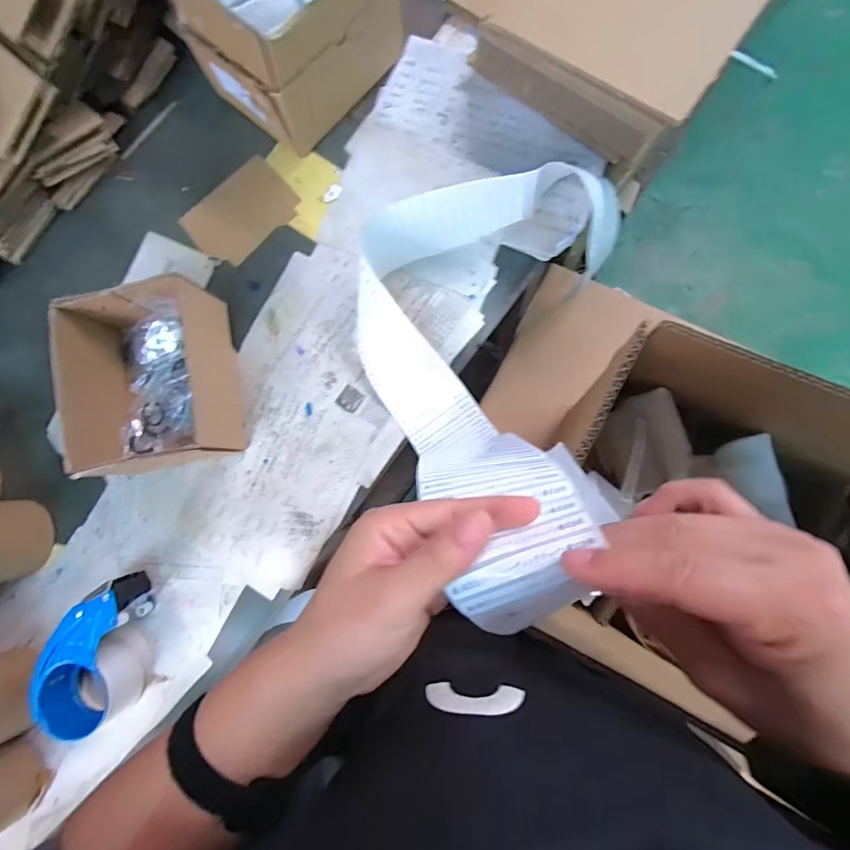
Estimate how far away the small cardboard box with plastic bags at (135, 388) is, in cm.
49.4
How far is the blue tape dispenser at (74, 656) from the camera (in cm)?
48.3
